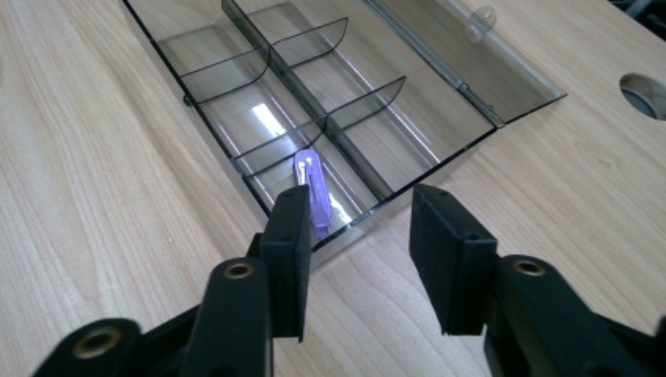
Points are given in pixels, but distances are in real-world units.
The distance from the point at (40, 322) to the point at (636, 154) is three hundred sixty-six millimetres.
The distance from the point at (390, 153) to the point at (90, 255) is one hundred sixty-five millimetres.
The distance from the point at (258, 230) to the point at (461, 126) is one hundred forty-seven millimetres.
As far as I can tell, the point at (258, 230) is one hundred seventy-six millimetres from the camera.
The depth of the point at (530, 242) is one hundred ninety-eight millimetres.
